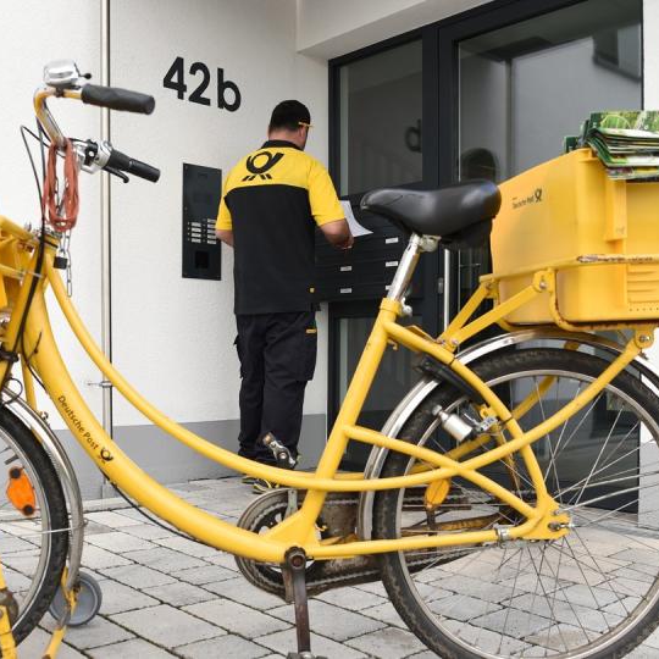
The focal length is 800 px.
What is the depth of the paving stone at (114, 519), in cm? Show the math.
Edge pixels: (85, 528), (144, 521)
True size ~ 28.2 cm
Size in the image = sqrt((144 - 85)**2 + (528 - 521)**2) = 59 px
Distance = focal length * true size / size in the image = 800 * 28.2 / 59 = 382.4 cm
